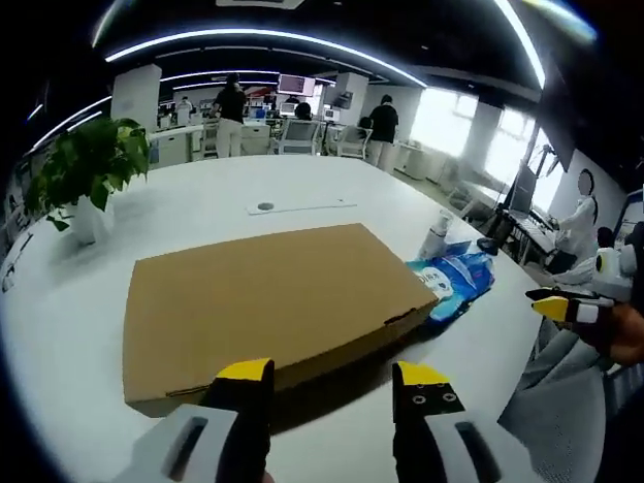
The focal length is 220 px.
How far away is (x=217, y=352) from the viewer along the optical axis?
122mm

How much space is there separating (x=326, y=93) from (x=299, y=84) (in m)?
0.524

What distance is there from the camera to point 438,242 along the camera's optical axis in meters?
0.360

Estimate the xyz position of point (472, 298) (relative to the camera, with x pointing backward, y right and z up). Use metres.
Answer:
(-0.320, 0.276, -0.100)

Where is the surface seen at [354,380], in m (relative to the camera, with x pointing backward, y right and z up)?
(-0.201, 0.034, -0.151)

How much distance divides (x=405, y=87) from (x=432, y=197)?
3.266m

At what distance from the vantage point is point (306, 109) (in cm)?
226.0

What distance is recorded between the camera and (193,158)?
272.9 cm

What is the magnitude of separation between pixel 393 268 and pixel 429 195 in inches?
144.47

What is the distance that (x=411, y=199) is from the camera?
75.1cm

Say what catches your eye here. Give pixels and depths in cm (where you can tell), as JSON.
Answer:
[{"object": "white table", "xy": [221, 195], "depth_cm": 54.0}, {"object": "flat brown cardboard shoe box", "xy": [264, 301], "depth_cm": 16.8}, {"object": "blue pack", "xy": [455, 284], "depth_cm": 32.3}, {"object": "potted plant", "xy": [85, 171]}]

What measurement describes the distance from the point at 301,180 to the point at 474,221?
226.0 cm

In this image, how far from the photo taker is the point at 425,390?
0.229 feet

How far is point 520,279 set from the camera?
0.439 metres

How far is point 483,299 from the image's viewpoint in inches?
13.48

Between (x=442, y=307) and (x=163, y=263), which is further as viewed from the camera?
(x=442, y=307)

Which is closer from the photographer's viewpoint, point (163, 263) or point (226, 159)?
point (163, 263)

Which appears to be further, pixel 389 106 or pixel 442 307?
pixel 389 106
